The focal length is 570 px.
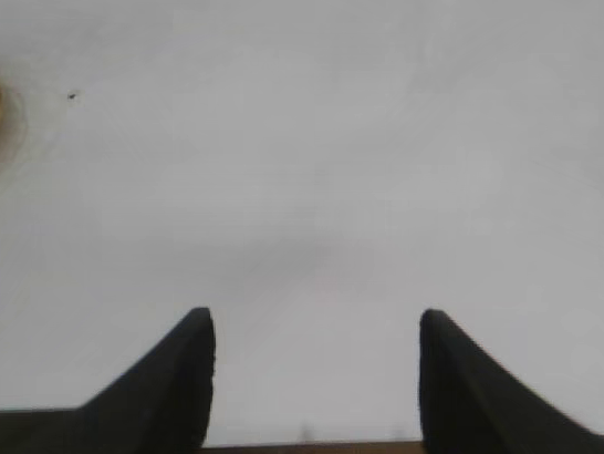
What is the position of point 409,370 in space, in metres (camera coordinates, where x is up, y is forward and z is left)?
(-0.078, 0.311, -0.059)

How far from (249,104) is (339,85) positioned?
0.064 m

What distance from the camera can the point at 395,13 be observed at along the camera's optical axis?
1.363 ft

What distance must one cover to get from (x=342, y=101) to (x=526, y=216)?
0.142m

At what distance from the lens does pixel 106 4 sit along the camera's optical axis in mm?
435

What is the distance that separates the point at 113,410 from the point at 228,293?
0.828 feet

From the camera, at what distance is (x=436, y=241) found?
0.340m

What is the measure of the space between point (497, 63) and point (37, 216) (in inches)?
12.68

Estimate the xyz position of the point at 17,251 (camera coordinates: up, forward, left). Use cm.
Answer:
(-1.5, 35.5, 17.3)

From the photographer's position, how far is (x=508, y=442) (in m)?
0.075

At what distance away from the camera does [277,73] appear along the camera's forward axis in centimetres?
40.0

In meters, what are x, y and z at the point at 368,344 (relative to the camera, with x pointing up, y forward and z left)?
(-0.065, 0.318, -0.037)

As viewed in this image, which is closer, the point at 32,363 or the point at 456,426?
the point at 456,426

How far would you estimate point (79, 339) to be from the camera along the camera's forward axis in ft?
1.084

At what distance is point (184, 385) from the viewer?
0.098 metres

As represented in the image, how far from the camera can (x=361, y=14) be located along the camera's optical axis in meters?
0.417

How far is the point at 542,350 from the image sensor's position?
1.025ft

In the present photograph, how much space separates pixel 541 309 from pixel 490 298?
2.8 centimetres

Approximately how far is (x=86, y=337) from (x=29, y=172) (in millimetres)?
122

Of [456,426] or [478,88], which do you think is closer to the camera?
[456,426]

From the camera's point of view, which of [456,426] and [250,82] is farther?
[250,82]
